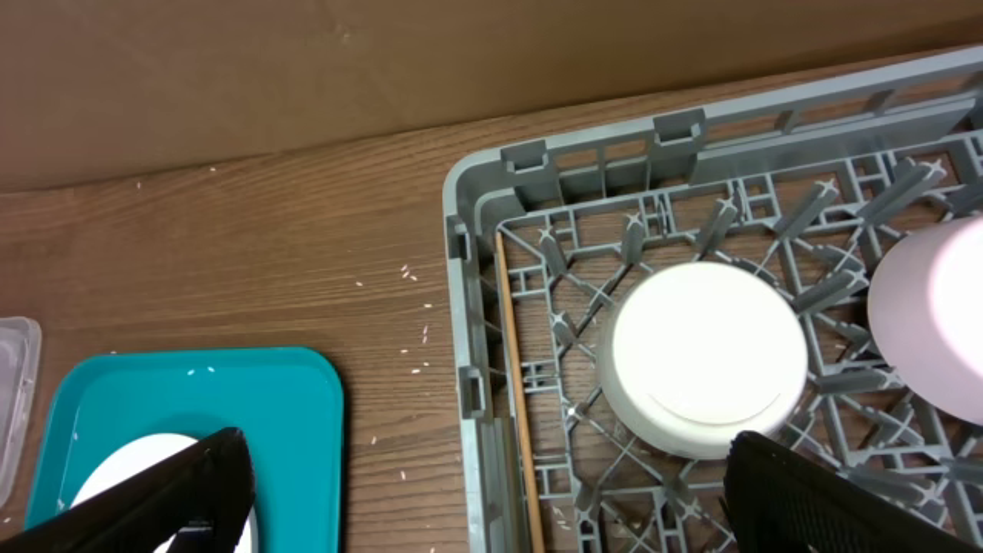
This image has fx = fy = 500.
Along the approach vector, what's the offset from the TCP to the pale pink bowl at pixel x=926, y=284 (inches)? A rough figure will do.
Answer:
6 inches
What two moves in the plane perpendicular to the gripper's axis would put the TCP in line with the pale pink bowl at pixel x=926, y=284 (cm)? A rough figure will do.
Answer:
22 centimeters to the right and 4 centimeters down
